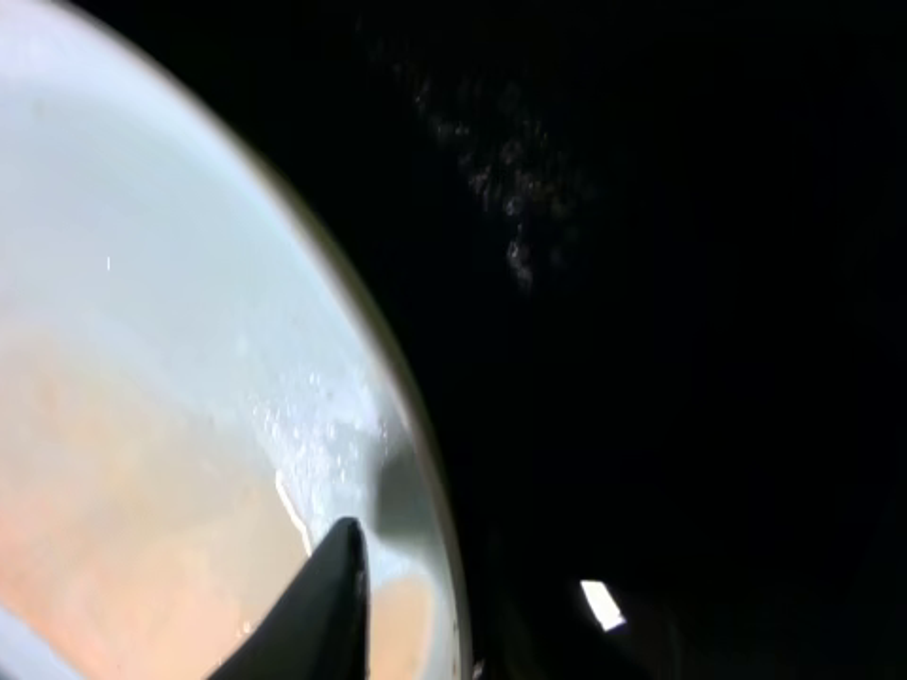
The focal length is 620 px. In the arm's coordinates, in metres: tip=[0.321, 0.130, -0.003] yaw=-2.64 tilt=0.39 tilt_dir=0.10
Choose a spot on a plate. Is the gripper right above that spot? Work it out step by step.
Plate: at (91, 378)
Going straight down, the gripper lands at: (423, 534)
Gap right in the picture ≈ -0.071 m
Gap up in the picture ≈ 0.017 m
Picture right, in the arm's axes = (cos(yaw), sin(yaw)) = (cos(-2.64), sin(-2.64)) = (-0.877, -0.481)
Picture up, in the arm's axes = (-sin(yaw), cos(yaw)) = (0.481, -0.877)
Move = gap right × picture right + gap up × picture up = -0.071 × (-0.877, -0.481) + 0.017 × (0.481, -0.877) = (0.070, 0.019) m
Goal = tip + move = (0.321, 0.130) + (0.070, 0.019) = (0.391, 0.149) m
Distance to move = √(0.070² + 0.019²) = 0.073 m
Lined up (within 0.02 m)? 0.073 ≥ 0.02, so no
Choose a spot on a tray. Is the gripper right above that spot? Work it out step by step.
Tray: at (91, 322)
Going straight down, the gripper lands at: (423, 534)
Gap right in the picture ≈ -0.070 m
Gap up in the picture ≈ 0.029 m
Picture right, in the arm's axes = (cos(yaw), sin(yaw)) = (cos(-2.64), sin(-2.64)) = (-0.877, -0.481)
Picture up, in the arm's axes = (-sin(yaw), cos(yaw)) = (0.481, -0.877)
Move = gap right × picture right + gap up × picture up = -0.070 × (-0.877, -0.481) + 0.029 × (0.481, -0.877) = (0.075, 0.008) m
Goal = tip + move = (0.321, 0.130) + (0.075, 0.008) = (0.396, 0.138) m
Distance to move = √(0.075² + 0.008²) = 0.075 m
Lined up (within 0.02 m)? 0.075 ≥ 0.02, so no
